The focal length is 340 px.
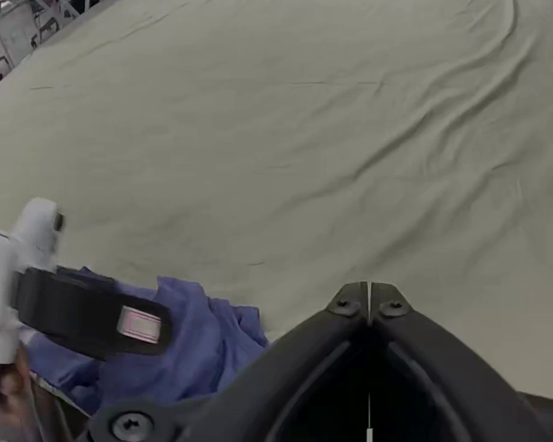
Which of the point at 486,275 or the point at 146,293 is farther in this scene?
the point at 146,293

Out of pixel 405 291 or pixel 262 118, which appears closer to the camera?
pixel 405 291

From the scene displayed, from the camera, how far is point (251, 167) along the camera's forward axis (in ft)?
1.571

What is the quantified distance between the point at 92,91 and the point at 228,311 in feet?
2.091

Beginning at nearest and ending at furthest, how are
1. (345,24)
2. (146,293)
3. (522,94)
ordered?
(146,293)
(522,94)
(345,24)

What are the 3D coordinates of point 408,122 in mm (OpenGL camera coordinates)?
(197, 146, -471)

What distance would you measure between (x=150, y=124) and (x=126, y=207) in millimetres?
180

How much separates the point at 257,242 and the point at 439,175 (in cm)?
24.5

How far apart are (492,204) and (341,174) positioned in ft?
0.652

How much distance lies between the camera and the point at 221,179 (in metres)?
0.477

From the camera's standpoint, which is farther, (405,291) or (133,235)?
(133,235)

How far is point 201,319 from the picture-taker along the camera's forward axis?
0.342 metres

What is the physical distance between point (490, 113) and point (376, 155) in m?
0.214

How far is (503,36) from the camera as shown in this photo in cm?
57.5

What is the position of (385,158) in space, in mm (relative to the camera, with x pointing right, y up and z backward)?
(147, 83, -441)

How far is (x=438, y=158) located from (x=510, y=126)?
0.149 metres

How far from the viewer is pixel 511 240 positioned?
330 millimetres

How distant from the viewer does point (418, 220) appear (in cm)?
37.6

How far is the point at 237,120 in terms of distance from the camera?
0.546 metres

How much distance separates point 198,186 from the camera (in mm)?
478

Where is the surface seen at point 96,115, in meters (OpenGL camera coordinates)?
(-0.383, 0.188, -0.640)

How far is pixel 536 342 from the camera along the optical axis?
26.5 cm

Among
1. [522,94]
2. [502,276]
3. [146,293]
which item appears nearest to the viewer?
[502,276]
